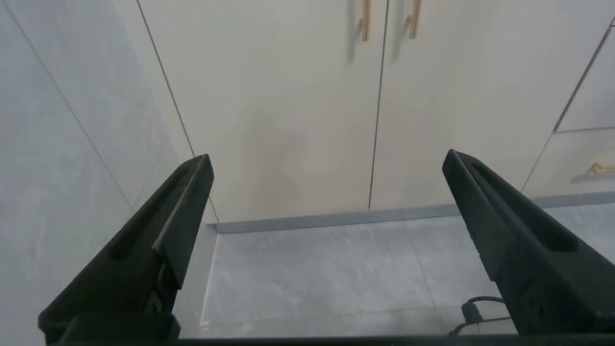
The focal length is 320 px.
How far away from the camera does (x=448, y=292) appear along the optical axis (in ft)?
2.49

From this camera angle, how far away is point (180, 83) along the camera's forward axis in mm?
549

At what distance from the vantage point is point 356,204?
0.79 meters

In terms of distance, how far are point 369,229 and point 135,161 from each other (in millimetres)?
633

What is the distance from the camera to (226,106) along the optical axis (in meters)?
0.59

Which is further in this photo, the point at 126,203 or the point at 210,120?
the point at 210,120

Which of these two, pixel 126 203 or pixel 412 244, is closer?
pixel 126 203

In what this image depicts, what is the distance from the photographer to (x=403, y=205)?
815 millimetres

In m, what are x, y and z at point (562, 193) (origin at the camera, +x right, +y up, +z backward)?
(0.706, -0.049, -0.850)

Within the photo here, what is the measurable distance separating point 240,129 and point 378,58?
0.954ft

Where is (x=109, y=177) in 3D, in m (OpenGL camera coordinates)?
(-0.262, -0.002, -0.414)

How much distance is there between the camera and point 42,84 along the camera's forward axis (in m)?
0.32

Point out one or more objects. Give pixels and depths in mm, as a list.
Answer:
- double doors (279,96): 586 mm

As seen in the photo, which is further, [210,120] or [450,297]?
[450,297]

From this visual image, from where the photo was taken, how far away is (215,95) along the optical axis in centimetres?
57.3

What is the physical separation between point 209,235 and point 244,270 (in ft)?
0.43

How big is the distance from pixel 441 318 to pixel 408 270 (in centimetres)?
13.3

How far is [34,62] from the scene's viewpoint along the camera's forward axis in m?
0.31
